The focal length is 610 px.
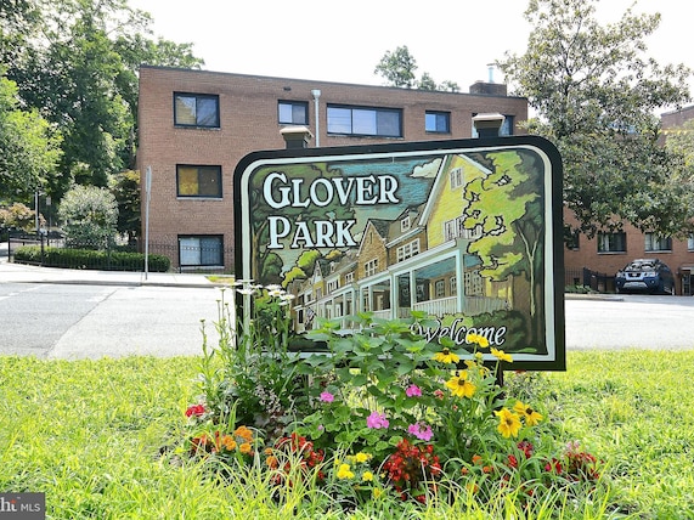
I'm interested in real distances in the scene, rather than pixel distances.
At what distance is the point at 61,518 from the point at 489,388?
7.11 feet

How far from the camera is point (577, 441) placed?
3.39m

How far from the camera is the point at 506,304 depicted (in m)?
3.99

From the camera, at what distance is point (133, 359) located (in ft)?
20.5

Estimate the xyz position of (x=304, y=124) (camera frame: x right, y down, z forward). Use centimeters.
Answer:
(-196, -625, 2804)

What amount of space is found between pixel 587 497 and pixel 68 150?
1547 inches

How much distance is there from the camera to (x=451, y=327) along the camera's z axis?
159 inches

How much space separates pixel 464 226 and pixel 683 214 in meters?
24.8

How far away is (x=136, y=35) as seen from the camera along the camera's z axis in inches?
1655

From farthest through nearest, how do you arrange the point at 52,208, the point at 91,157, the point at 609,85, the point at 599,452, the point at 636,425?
the point at 52,208, the point at 91,157, the point at 609,85, the point at 636,425, the point at 599,452

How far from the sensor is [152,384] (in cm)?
493

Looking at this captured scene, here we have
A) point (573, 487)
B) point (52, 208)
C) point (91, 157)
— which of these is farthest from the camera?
point (52, 208)

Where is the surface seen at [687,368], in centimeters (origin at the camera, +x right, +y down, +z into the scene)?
(339, 108, 603)

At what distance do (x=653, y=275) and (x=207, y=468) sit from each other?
28.8 meters

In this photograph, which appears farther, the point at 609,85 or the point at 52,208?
the point at 52,208

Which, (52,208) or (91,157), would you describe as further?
(52,208)

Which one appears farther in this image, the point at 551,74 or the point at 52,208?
the point at 52,208

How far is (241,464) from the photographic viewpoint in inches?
118

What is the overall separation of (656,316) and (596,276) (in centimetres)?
1947

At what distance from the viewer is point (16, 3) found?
36005 mm

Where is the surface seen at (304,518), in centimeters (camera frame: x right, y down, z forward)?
(-18, 106, 250)

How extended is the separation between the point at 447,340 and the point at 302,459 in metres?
1.10

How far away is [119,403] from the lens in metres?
4.24
